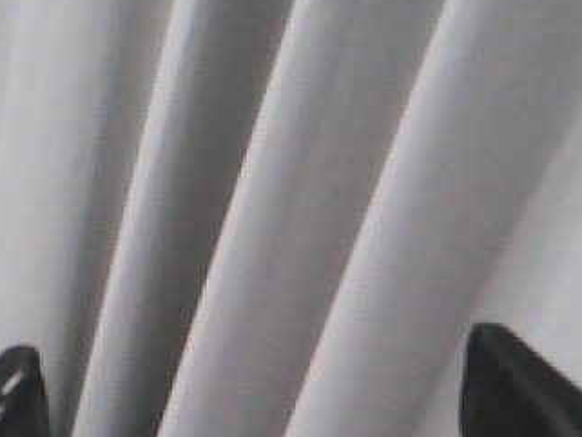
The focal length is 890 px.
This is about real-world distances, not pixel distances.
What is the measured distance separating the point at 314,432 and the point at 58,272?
235 mm

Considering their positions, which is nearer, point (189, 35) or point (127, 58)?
point (189, 35)

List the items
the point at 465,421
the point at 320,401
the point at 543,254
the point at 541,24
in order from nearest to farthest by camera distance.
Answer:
1. the point at 465,421
2. the point at 541,24
3. the point at 543,254
4. the point at 320,401

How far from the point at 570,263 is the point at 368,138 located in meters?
0.139

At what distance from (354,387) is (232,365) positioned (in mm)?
103

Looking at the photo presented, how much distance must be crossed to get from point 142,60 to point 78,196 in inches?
4.31

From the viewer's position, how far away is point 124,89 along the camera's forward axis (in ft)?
2.078

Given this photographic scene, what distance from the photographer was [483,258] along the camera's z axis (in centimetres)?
51.9

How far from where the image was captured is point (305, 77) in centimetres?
54.0

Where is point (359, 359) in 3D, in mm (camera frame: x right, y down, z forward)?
(40, 82, 531)

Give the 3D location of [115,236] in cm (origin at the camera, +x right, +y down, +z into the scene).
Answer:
(-13.2, 1.4, 66.5)

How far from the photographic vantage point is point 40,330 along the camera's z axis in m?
0.671

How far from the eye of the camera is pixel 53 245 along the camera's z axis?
652mm

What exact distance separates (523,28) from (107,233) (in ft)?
1.127

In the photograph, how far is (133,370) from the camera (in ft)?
2.134

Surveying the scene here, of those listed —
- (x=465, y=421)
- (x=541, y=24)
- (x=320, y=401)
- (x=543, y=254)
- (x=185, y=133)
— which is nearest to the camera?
(x=465, y=421)

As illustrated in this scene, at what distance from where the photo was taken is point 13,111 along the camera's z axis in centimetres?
64.0

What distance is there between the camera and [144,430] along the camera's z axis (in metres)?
0.673

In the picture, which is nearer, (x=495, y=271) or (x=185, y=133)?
(x=495, y=271)

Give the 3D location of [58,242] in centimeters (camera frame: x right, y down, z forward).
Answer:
(-17.1, 1.7, 65.2)

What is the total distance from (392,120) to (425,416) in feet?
0.586

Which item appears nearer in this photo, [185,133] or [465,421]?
[465,421]

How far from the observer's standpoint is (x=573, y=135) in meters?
0.492
